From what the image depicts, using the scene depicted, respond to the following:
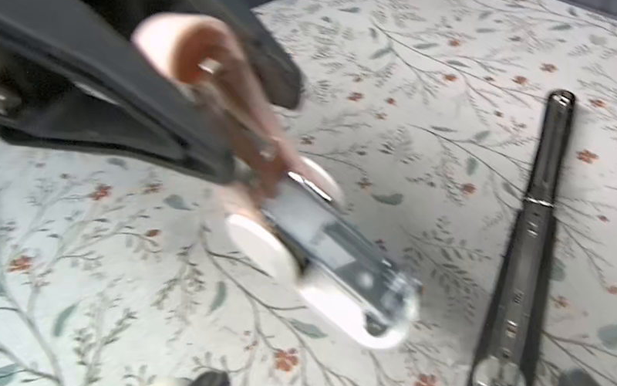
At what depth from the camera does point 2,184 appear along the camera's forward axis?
535 millimetres

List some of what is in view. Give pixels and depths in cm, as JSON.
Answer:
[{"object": "small pink-and-white stapler", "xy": [322, 262], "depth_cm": 15.7}]

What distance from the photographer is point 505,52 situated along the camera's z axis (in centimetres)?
55.7

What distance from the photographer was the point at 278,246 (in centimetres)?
15.4

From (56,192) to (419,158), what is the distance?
12.74 inches

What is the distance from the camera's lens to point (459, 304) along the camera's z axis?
0.348 m

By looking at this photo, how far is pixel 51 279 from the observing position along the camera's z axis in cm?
43.7

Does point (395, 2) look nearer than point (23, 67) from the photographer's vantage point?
No

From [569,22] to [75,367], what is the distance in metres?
0.588

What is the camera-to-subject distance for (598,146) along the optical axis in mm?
423

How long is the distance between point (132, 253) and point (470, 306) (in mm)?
258

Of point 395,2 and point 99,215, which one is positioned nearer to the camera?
point 99,215

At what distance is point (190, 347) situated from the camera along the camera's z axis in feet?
1.213

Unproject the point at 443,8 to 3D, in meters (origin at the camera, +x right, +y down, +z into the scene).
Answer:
(0.183, -0.233, 0.657)

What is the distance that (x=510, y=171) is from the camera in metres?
0.422

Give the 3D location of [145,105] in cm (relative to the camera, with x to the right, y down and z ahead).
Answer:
(-3.5, -1.9, 12.1)

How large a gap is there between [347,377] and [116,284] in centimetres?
18.9
